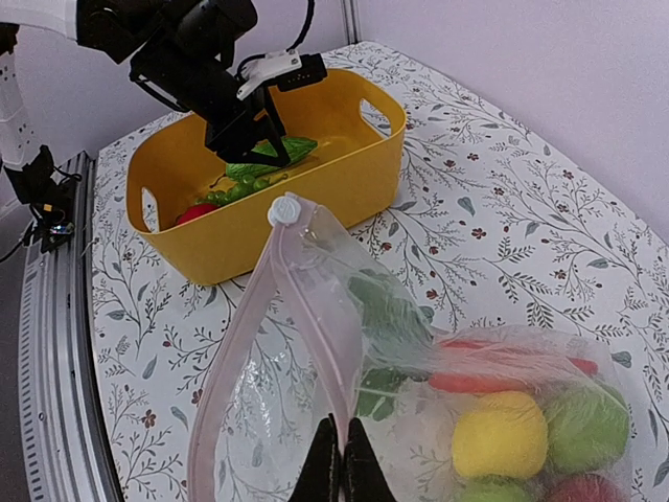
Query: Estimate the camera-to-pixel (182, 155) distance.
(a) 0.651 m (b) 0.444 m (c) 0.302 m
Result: (b) 0.444 m
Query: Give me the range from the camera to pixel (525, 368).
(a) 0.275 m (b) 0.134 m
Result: (a) 0.275 m
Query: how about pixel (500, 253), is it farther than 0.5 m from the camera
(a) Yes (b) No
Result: (b) No
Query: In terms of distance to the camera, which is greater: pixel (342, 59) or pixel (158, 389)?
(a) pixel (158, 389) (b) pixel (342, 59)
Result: (b) pixel (342, 59)
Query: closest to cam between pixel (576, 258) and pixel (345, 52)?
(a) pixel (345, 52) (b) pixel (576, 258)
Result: (b) pixel (576, 258)
